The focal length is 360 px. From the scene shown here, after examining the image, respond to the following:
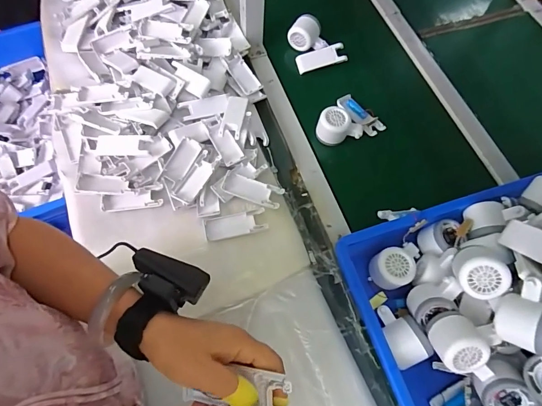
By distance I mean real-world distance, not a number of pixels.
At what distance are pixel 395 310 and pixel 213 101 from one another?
47.9 cm

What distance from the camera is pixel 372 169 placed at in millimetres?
813

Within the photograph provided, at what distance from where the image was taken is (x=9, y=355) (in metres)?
0.239

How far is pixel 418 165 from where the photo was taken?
78.4cm

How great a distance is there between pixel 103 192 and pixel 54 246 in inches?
10.67

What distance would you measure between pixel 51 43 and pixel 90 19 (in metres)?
0.102

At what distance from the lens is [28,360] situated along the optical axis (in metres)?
0.248

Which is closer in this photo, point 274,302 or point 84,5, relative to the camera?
point 274,302

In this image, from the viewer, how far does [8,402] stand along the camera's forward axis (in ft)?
0.742

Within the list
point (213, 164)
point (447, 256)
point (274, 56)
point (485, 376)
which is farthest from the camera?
point (274, 56)

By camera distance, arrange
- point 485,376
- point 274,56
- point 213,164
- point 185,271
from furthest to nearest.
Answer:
1. point 274,56
2. point 213,164
3. point 485,376
4. point 185,271

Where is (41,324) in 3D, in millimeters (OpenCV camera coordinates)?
(-183, 96, 281)

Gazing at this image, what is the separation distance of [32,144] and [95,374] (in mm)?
711

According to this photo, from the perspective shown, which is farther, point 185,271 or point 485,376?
point 485,376

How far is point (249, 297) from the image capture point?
0.563m

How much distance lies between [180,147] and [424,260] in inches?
17.36

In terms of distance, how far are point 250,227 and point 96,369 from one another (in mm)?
331

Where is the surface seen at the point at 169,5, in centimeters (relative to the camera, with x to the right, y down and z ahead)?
(-20.6, -40.1, 70.5)

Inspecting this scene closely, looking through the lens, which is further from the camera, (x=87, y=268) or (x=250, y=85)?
(x=250, y=85)

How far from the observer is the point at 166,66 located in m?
0.668

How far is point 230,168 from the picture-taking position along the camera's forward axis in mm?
627

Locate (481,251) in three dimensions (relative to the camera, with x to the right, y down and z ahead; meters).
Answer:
(0.274, 0.063, 0.482)

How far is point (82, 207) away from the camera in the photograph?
1.947ft
